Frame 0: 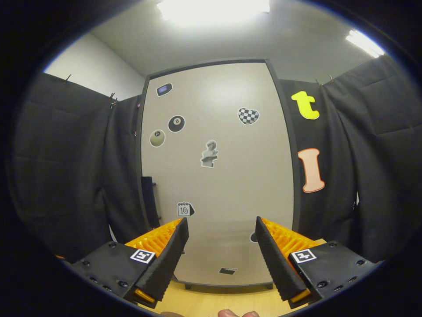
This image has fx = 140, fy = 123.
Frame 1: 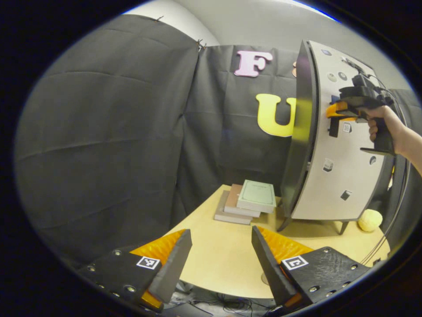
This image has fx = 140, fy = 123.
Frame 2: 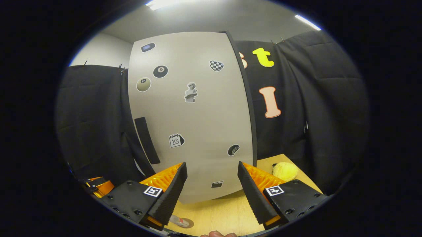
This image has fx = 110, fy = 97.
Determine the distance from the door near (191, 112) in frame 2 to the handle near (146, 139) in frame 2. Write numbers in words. fourteen centimetres
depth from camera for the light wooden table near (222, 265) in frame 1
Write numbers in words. thirty-three centimetres
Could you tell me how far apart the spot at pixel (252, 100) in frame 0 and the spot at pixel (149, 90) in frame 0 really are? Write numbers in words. thirty-one centimetres
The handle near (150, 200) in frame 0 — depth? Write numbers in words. twenty-eight centimetres
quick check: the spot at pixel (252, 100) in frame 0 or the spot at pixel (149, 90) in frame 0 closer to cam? the spot at pixel (252, 100) in frame 0
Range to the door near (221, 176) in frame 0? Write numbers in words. twenty-nine centimetres
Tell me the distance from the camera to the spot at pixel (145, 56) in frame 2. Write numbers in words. twenty centimetres
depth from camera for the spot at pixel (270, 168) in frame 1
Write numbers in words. eighty-six centimetres
